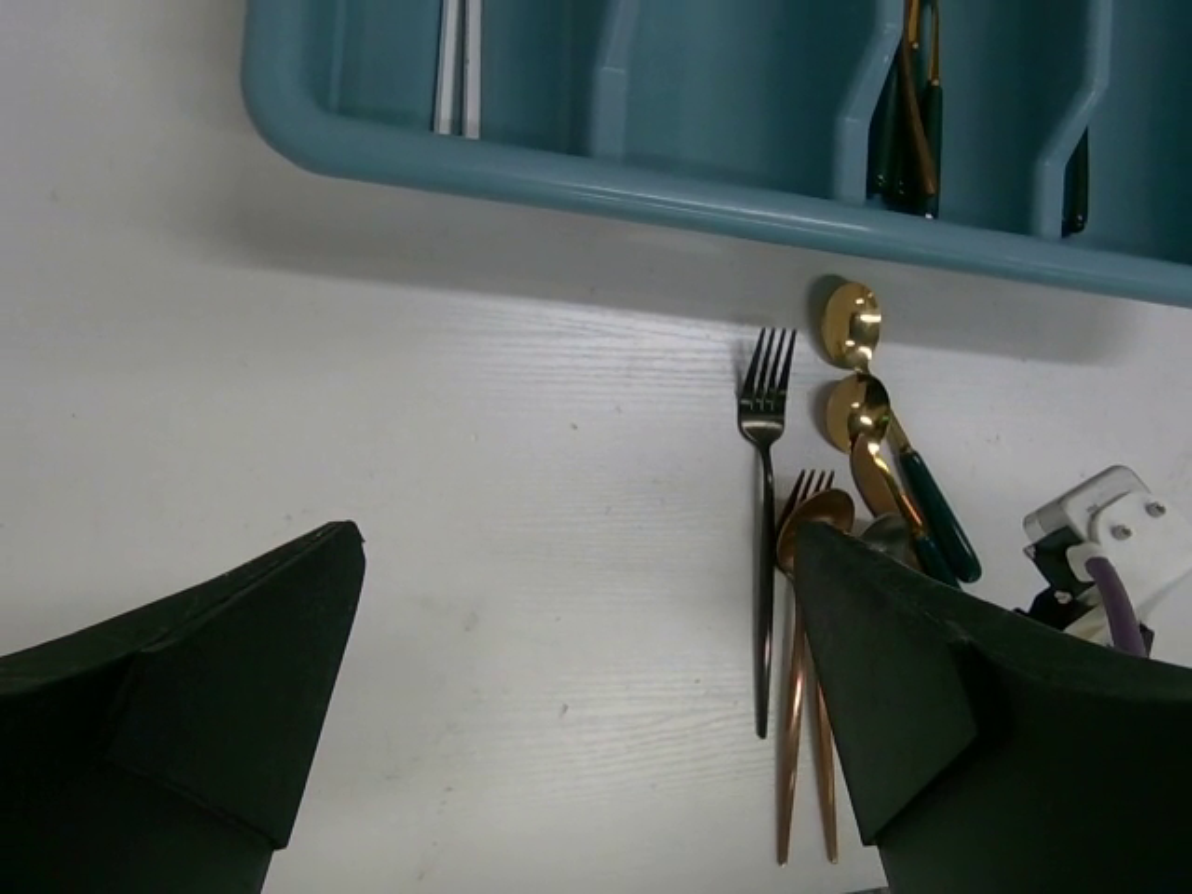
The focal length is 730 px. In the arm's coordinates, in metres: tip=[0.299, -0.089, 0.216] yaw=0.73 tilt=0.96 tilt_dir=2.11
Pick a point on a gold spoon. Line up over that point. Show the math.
Gold spoon: at (829, 503)
Going straight down, the gripper lands at: (473, 511)
Error right in the image ≈ 0.182 m
Error up in the image ≈ 0.002 m
Image right, in the arm's axes = (cos(yaw), sin(yaw)) = (cos(0.73), sin(0.73)) = (0.745, 0.667)
Image up, in the arm's axes = (-sin(yaw), cos(yaw)) = (-0.667, 0.745)
Move = error right · image right + error up · image up = 0.182 · (0.745, 0.667) + 0.002 · (-0.667, 0.745) = (0.134, 0.123) m
New position = tip + move = (0.299, -0.089) + (0.134, 0.123) = (0.433, 0.034) m
Length of the move = √(0.134² + 0.123²) = 0.182 m
Already lined up (within 0.02 m)? 0.182 ≥ 0.02, so no
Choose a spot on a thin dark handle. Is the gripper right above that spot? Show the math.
Thin dark handle: at (941, 520)
Going straight down, the gripper lands at: (473, 511)
Error right in the image ≈ 0.257 m
Error up in the image ≈ -0.008 m
Image right, in the arm's axes = (cos(yaw), sin(yaw)) = (cos(0.73), sin(0.73)) = (0.745, 0.667)
Image up, in the arm's axes = (-sin(yaw), cos(yaw)) = (-0.667, 0.745)
Move = error right · image right + error up · image up = 0.257 · (0.745, 0.667) + (-0.008) · (-0.667, 0.745) = (0.197, 0.165) m
New position = tip + move = (0.299, -0.089) + (0.197, 0.165) = (0.496, 0.076) m
Length of the move = √(0.197² + 0.165²) = 0.257 m
Lined up (within 0.02 m)? 0.257 ≥ 0.02, so no
